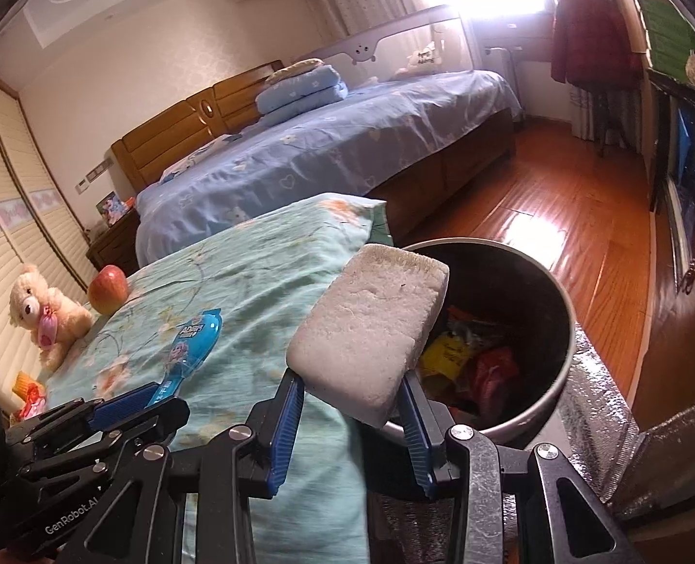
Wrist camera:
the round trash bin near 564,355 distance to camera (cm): 16.1
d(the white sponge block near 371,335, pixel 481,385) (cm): 20.6
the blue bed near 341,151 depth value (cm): 73.1
